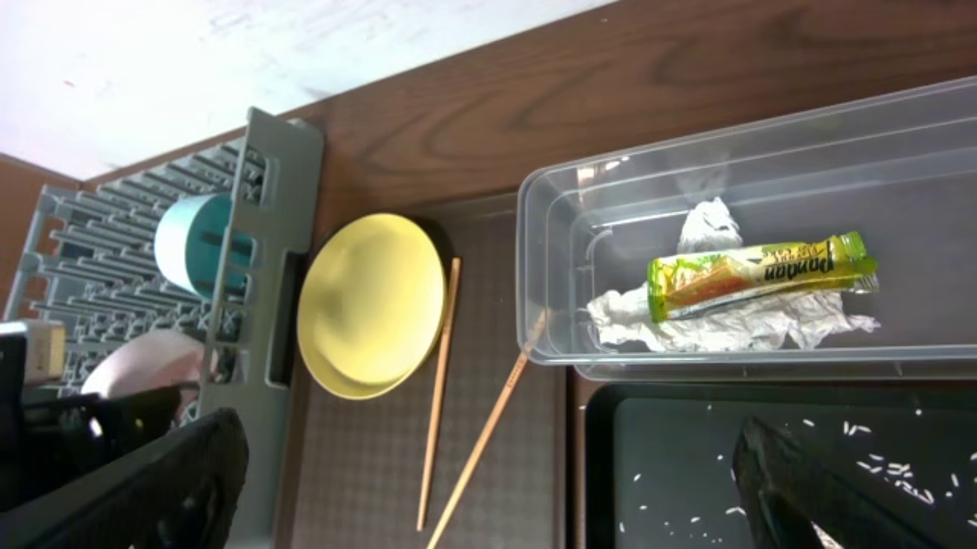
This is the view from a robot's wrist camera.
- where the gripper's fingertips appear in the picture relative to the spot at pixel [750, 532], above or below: above
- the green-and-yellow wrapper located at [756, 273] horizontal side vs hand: right
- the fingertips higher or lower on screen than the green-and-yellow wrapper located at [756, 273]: lower
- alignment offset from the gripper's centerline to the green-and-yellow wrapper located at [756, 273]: right 176 mm, down 63 mm
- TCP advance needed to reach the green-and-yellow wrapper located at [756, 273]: 221 mm
